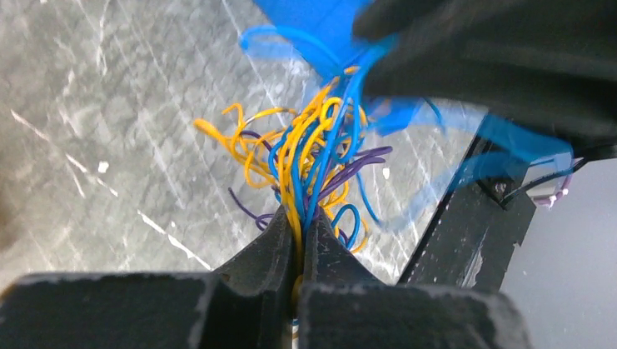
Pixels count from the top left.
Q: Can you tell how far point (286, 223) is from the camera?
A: 4.7 in
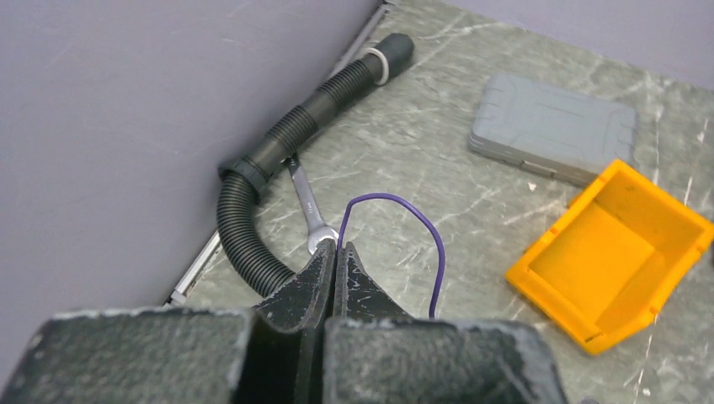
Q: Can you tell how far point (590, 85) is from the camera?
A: 21.5 in
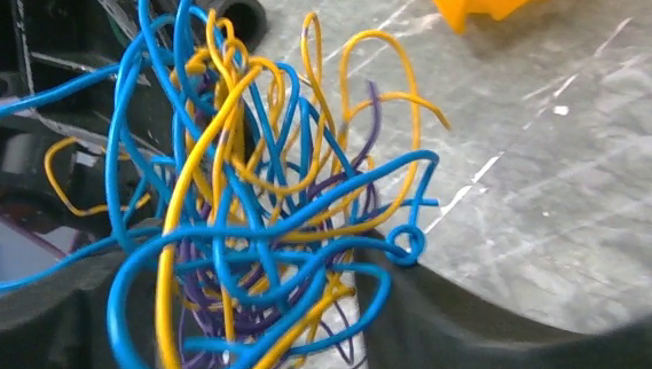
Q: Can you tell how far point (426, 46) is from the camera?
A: 14.1 in
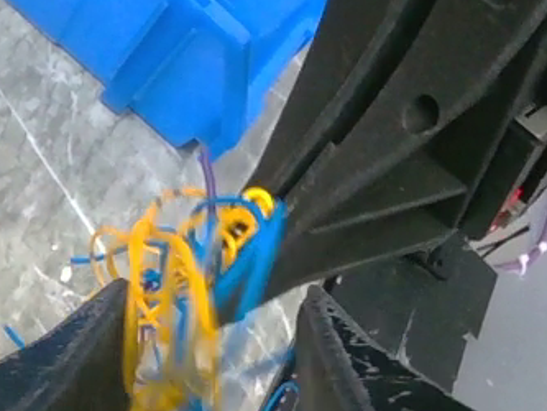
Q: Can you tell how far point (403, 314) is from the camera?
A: 19.3 in
